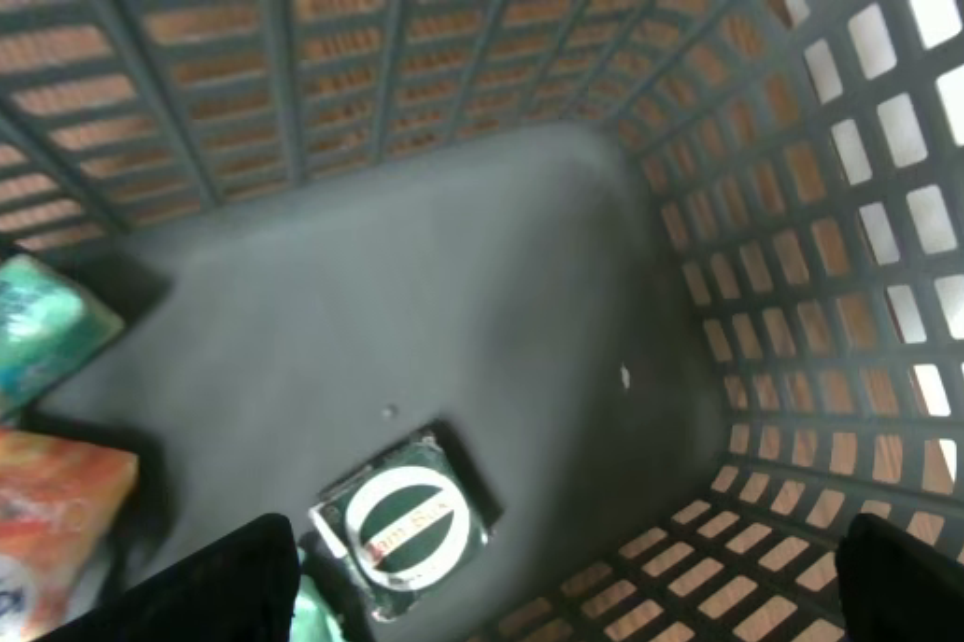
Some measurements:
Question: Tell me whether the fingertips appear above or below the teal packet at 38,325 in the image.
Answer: Below.

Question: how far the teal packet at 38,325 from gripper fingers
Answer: 21.7 centimetres.

